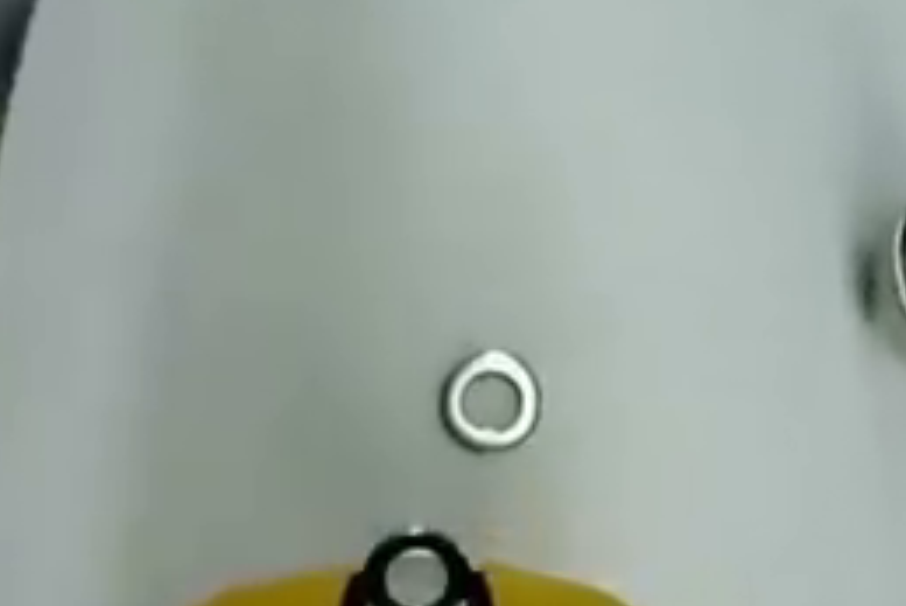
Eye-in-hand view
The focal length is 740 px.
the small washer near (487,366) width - 0.018 m
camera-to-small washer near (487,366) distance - 0.137 m
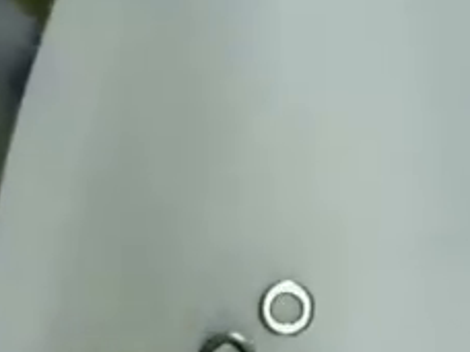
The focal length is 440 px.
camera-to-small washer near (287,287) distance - 0.143 m
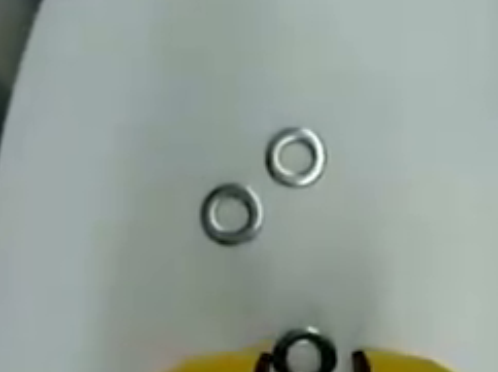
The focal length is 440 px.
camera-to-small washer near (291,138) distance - 0.138 m
